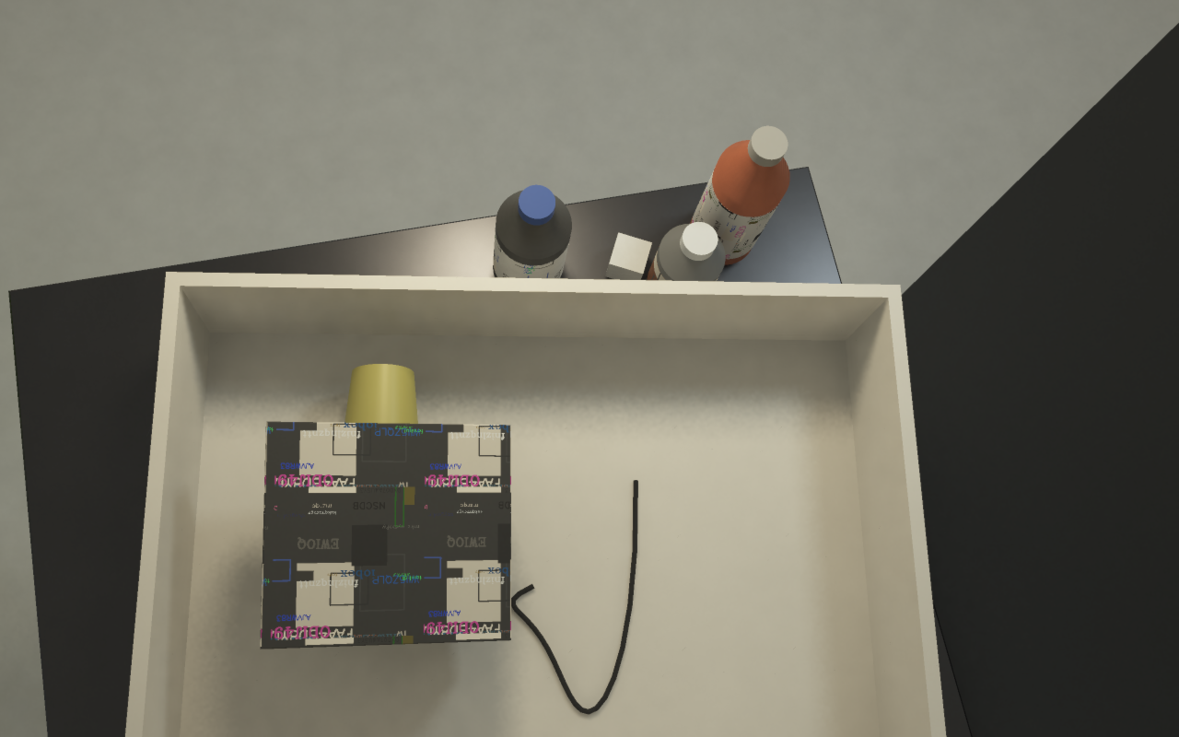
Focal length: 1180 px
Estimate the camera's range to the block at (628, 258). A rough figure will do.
108 centimeters
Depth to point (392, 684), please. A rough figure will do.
98 centimeters
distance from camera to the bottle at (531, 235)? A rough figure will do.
98 centimeters
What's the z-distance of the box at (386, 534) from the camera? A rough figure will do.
89 centimeters
